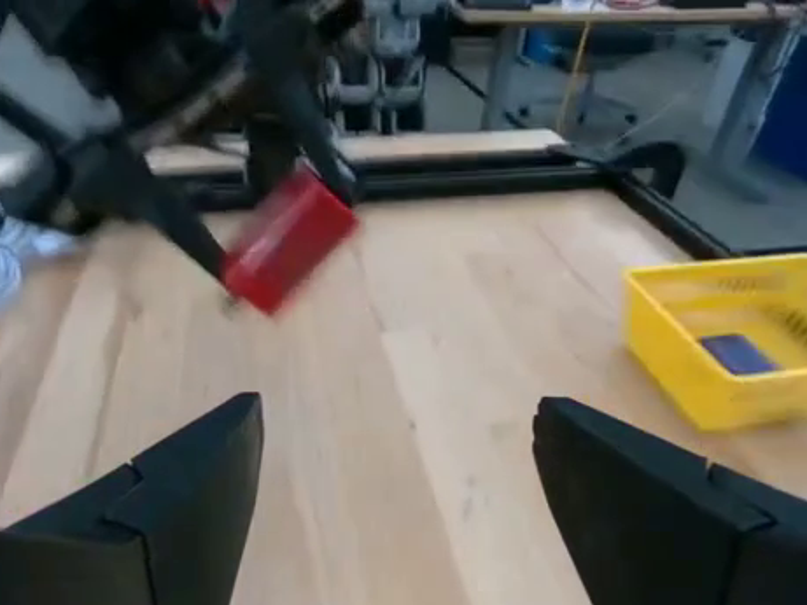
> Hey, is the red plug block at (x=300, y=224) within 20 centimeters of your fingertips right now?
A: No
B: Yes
B: Yes
